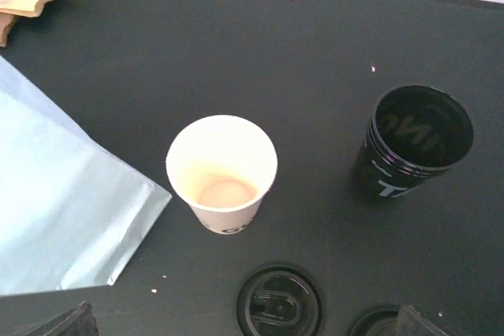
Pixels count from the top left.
Input: If the gripper moved sideways into the dark cup at (421,130), which side of the gripper, left or right, would lead into the contact, as the camera sees it?
Output: right
Input: If someone who confuses left with right were asked to point at the object on the right here, which would they point at, the cream-white paper cup at (222,160) or the dark cup at (421,130)?
Output: the cream-white paper cup
Input: Because of the light blue paper bag at (54,214), which side of the frame is the risky lane, left or right?
Output: left
